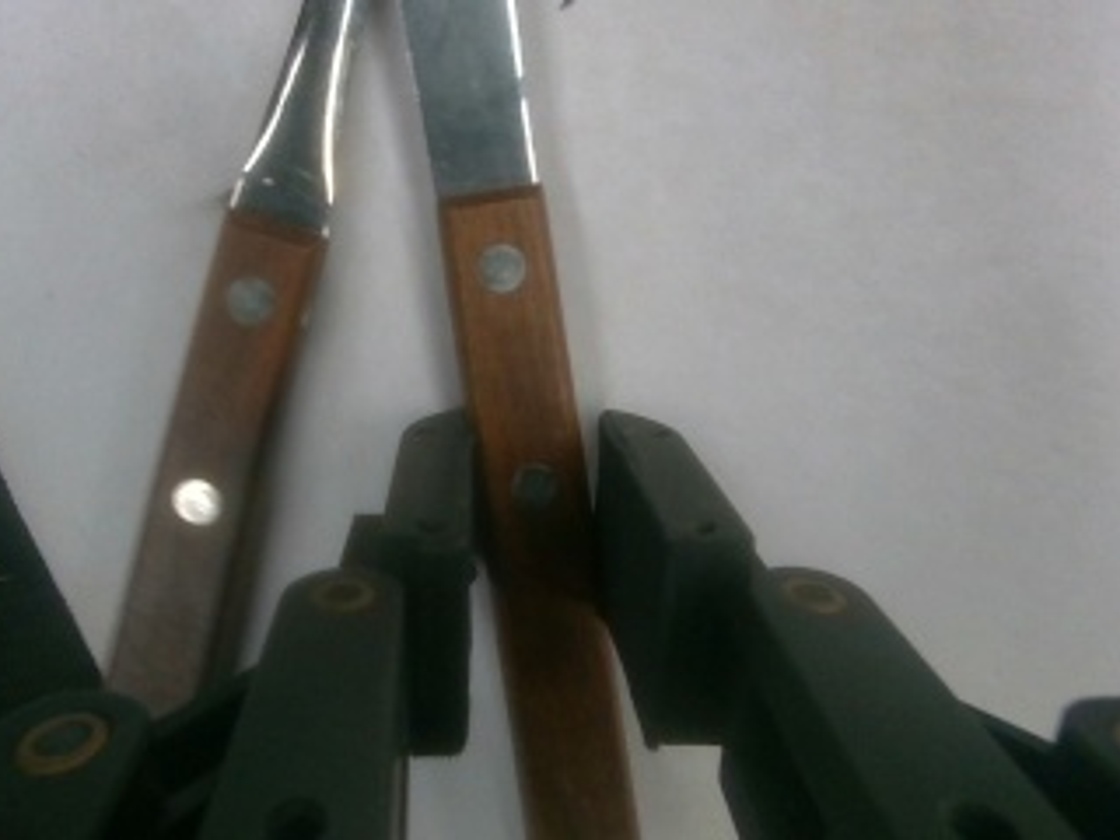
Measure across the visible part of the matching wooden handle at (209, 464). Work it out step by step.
True size ~ 1.3 cm
Edges: (161, 453), (256, 475)
Size in the image = sqrt((256 - 161)**2 + (475 - 453)**2) = 98 px
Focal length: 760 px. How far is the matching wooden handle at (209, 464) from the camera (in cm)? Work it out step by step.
Distance = focal length * true size / size in the image = 760 * 1.3 / 98 = 10.1 cm
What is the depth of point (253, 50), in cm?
10.0
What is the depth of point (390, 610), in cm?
6.6
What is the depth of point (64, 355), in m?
0.105
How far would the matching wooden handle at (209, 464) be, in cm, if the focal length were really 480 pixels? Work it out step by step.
Distance = focal length * true size / size in the image = 480 * 1.3 / 98 = 6.4 cm
